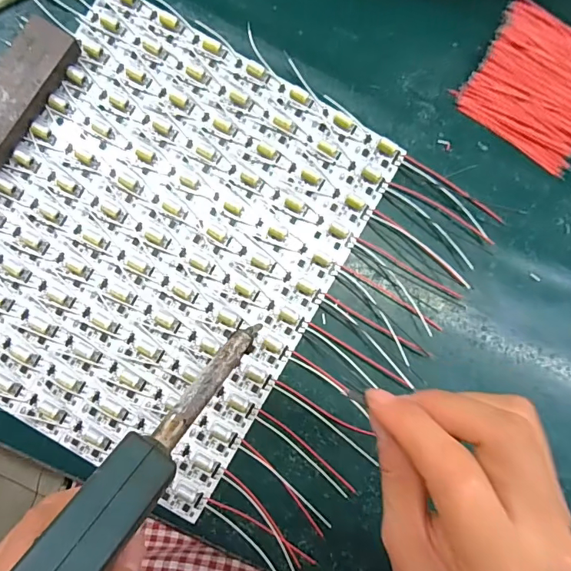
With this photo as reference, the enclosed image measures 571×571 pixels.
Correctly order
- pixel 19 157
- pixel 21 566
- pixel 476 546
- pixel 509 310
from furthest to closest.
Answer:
pixel 509 310, pixel 19 157, pixel 476 546, pixel 21 566

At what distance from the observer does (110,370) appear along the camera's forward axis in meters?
0.28

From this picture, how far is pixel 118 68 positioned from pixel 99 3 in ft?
0.16

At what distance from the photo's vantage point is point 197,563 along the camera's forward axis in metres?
0.33

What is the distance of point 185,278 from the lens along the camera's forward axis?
0.972 ft

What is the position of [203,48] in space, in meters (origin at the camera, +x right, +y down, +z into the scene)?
(-0.059, -0.164, 0.309)

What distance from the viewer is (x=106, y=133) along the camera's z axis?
294 mm

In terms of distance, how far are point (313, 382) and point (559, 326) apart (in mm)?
173

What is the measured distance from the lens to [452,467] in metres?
0.18

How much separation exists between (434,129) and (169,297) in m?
0.22

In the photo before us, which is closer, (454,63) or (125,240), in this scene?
(125,240)

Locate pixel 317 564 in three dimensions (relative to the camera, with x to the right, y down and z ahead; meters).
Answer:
(0.019, 0.184, 0.296)

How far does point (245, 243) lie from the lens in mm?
305

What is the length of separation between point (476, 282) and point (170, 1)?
11.35 inches

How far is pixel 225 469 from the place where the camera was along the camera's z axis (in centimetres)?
29.1

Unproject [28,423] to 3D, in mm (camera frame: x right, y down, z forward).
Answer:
(-172, 92, 272)

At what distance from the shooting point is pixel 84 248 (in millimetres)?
287

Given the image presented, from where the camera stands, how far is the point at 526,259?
338mm

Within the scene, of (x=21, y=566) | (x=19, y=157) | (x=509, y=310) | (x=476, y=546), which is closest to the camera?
(x=21, y=566)

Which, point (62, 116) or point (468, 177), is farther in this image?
point (468, 177)

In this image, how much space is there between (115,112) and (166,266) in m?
0.11

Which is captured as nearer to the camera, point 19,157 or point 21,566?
point 21,566

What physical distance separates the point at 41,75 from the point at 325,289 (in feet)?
0.77
